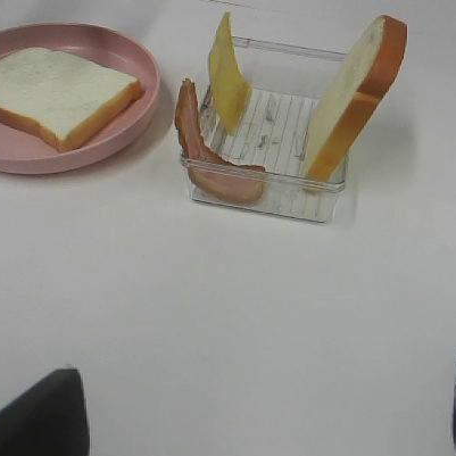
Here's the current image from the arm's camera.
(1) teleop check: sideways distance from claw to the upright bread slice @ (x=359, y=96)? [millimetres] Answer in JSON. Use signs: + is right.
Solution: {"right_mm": 79}
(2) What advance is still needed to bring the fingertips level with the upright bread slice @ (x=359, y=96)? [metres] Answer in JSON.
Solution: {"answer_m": 0.332}
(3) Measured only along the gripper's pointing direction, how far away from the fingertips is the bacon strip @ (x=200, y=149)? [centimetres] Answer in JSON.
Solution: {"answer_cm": 36.3}
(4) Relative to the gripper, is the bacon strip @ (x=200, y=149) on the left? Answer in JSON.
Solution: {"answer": true}
